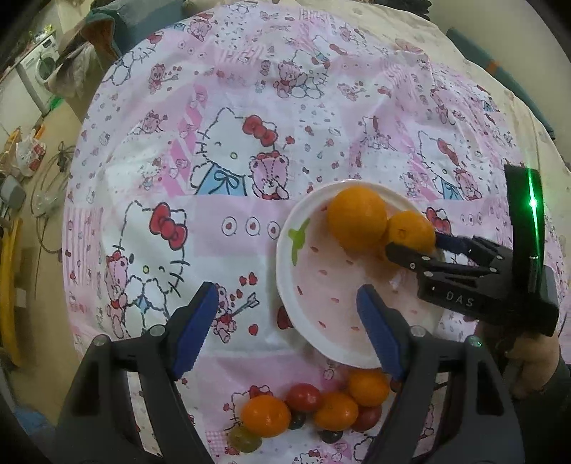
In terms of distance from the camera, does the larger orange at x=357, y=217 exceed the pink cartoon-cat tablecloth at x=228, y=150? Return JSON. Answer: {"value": false}
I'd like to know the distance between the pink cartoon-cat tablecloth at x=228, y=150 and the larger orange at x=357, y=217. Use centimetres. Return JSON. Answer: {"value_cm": 15.8}
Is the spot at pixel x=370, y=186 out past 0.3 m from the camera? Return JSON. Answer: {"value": false}
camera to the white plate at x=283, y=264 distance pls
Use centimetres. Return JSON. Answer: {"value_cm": 19.1}
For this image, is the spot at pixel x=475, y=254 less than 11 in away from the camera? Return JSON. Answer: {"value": true}
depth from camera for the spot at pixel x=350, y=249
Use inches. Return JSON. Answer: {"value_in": 8.9}
